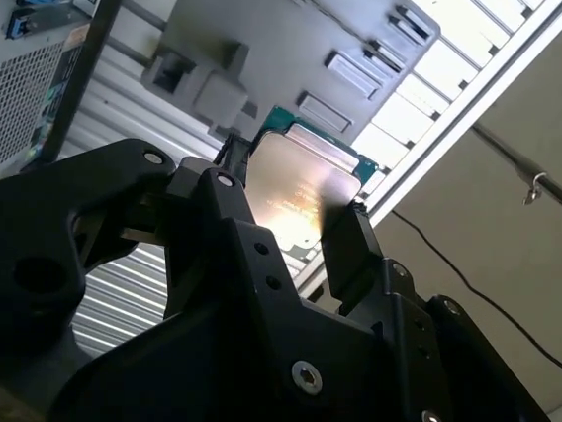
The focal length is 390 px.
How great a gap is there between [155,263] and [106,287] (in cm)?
8.8

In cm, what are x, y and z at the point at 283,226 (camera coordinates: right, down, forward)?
(0.1, 0.6, 15.2)

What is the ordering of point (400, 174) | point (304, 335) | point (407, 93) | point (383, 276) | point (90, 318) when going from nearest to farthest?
point (304, 335) → point (383, 276) → point (407, 93) → point (400, 174) → point (90, 318)

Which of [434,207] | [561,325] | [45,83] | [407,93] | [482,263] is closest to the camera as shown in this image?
[45,83]

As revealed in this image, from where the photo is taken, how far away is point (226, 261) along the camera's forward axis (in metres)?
0.084

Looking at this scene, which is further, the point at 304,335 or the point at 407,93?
the point at 407,93

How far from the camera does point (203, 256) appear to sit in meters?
0.092

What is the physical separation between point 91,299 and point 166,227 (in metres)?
0.527

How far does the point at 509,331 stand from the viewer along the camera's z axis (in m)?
1.875

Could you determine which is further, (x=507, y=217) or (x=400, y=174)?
(x=507, y=217)

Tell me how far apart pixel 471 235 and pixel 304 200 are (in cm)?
156.3

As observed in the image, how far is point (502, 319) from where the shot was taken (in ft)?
5.963

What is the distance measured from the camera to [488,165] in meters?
1.353

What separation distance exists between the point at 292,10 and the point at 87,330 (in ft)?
1.725

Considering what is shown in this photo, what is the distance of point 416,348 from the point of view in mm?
84

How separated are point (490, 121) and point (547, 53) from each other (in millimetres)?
244

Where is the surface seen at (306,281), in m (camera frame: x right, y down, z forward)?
(0.035, 0.097, 0.543)

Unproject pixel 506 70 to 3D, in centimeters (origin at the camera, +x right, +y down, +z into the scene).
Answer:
(22.8, -14.2, 38.8)

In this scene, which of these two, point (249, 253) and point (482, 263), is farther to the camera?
point (482, 263)

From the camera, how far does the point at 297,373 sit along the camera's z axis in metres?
0.063

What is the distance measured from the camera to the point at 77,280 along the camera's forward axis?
6.4cm

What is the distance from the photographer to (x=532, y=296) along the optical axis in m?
1.722

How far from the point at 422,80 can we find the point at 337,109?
91mm
